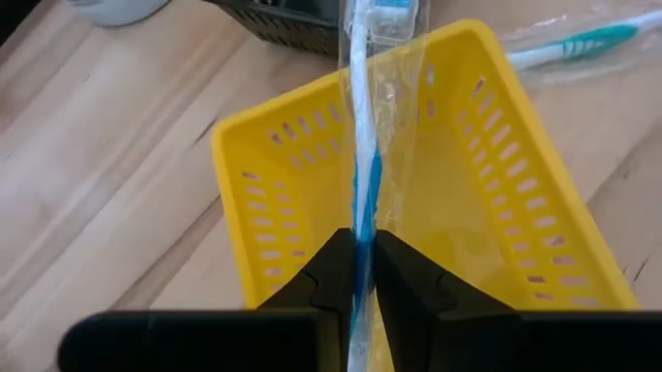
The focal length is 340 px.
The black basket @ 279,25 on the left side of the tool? Yes
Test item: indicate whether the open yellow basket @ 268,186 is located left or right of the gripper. left
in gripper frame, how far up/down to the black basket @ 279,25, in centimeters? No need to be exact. 8 up
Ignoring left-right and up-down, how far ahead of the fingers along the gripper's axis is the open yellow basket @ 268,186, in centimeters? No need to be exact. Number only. 5
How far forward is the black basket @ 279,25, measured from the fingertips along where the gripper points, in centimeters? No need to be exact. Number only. 10
